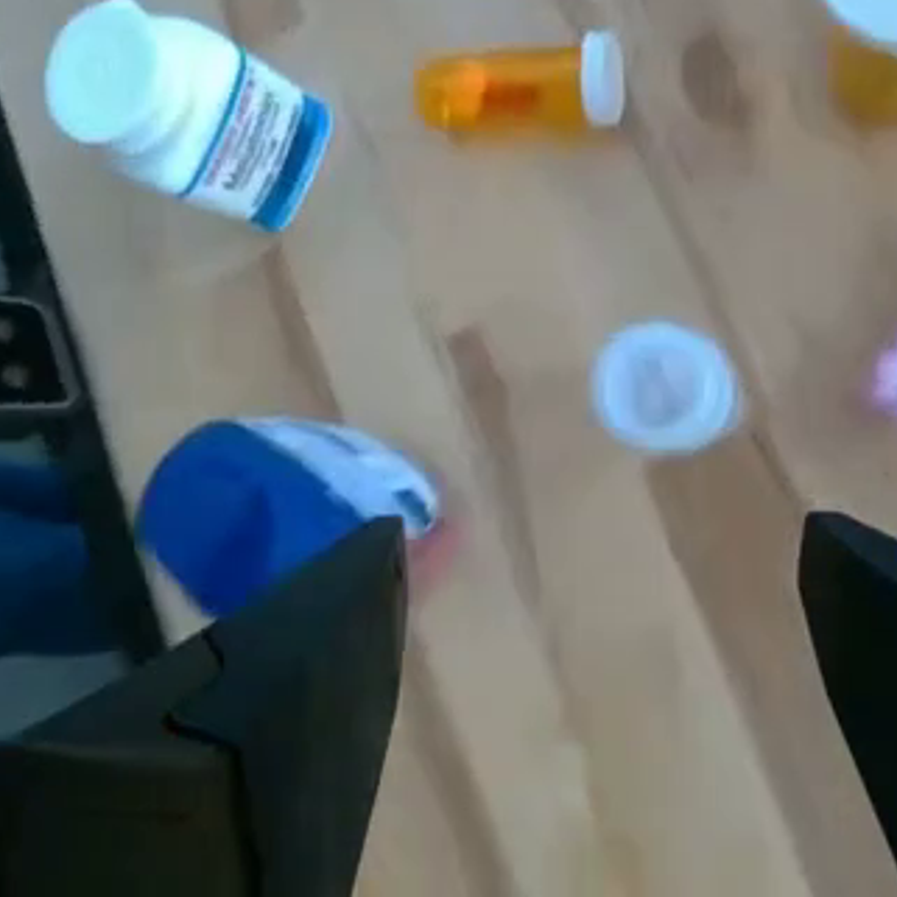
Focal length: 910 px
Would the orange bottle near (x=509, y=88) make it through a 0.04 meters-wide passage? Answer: yes
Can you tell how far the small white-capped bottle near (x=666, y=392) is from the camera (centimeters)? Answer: approximately 21.7 centimeters
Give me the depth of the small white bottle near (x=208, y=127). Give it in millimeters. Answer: approximately 258 millimeters
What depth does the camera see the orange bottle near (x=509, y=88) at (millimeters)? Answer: approximately 285 millimeters
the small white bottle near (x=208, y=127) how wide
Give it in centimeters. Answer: approximately 4.8 centimeters
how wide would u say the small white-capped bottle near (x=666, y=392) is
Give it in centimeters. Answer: approximately 3.5 centimeters
